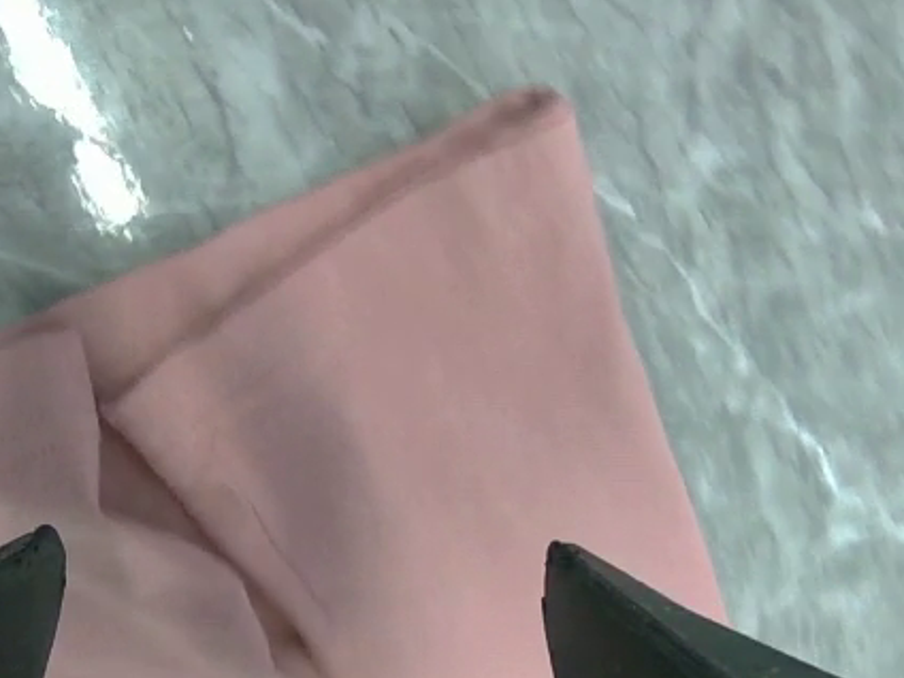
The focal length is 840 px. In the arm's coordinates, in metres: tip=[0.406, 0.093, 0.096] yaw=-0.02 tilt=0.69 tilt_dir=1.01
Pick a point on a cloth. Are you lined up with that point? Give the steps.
Cloth: pixel (305, 442)
Where the gripper would land if lowered vertically: (196, 440)
Gap right in the picture ≈ 0.031 m
Gap up in the picture ≈ -0.003 m
Picture right, in the arm's axes = (cos(yaw), sin(yaw)) = (cos(-0.02), sin(-0.02)) = (1.000, -0.020)
Picture up, in the arm's axes = (-sin(yaw), cos(yaw)) = (0.020, 1.000)
Move = gap right * picture right + gap up * picture up = 0.031 * (1.000, -0.020) + (-0.003) * (0.020, 1.000) = (0.031, -0.004) m
Goal = tip + move = (0.406, 0.093) + (0.031, -0.004) = (0.437, 0.089) m
Length of the move = sqrt(0.031^2 + (-0.004)^2) = 0.031 m
Lined up (within 0.02 m)? 0.031 >= 0.02, so no
